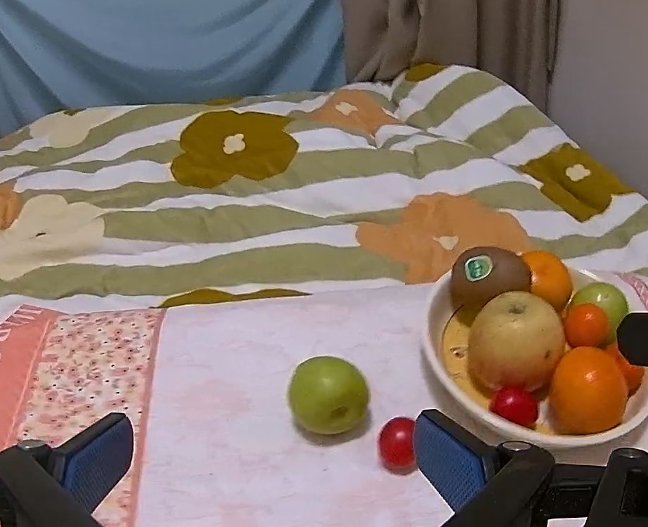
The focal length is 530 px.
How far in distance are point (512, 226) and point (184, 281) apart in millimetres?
536

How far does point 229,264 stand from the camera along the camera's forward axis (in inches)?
31.21

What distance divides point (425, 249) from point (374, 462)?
0.52 meters

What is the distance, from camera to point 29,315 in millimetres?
478

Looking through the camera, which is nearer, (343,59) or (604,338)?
(604,338)

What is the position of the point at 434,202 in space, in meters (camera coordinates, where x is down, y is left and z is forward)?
(-0.108, -0.194, 0.899)

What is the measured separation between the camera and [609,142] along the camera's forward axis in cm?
123.4

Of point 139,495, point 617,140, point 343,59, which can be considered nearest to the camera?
point 139,495

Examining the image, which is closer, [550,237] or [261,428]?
[261,428]

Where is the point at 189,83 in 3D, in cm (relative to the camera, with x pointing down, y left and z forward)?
(-54.8, 39.6, 148.6)

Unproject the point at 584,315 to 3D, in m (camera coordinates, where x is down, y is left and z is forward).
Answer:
(0.034, -0.189, 0.345)

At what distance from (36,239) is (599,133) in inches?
54.35

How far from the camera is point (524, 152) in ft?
3.50

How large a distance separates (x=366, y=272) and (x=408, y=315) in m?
0.33

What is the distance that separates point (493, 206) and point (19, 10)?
1394 millimetres

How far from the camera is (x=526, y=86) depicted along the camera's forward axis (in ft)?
4.81

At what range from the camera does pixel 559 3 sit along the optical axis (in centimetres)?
127.9

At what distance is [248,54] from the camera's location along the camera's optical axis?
147.9 centimetres

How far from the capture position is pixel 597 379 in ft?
1.01

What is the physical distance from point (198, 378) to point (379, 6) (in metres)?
1.16

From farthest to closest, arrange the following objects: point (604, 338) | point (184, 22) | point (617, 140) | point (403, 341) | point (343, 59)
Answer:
point (343, 59) → point (184, 22) → point (617, 140) → point (403, 341) → point (604, 338)

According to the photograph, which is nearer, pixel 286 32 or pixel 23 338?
pixel 23 338

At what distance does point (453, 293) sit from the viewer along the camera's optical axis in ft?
1.36
